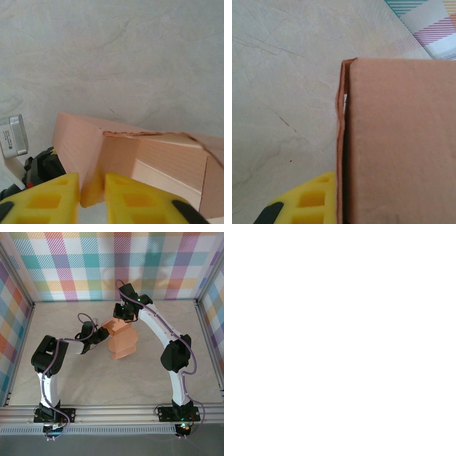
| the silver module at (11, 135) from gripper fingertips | 12 cm |
